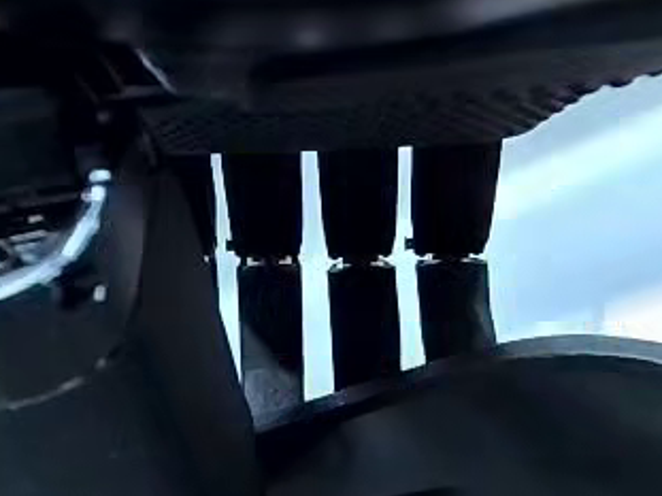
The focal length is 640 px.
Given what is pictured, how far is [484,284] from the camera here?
0.415 ft

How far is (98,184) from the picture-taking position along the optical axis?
6.1 cm

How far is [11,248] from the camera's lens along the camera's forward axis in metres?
0.059

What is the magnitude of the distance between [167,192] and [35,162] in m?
0.015

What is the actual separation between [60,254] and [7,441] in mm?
21

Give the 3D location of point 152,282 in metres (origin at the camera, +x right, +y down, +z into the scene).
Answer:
(-0.019, 0.003, 0.065)

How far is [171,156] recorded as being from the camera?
7.4cm

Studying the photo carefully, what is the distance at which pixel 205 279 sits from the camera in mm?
77

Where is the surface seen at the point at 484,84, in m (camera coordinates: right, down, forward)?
(0.015, -0.016, 0.068)

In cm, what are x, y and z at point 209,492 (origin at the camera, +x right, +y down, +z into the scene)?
(-1.5, 3.0, 7.5)

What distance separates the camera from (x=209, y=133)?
0.075 m

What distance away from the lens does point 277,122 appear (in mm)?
79

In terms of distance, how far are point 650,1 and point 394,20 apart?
2.2 centimetres

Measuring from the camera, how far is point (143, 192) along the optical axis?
6.5 cm

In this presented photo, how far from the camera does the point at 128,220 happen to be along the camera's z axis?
0.062 meters
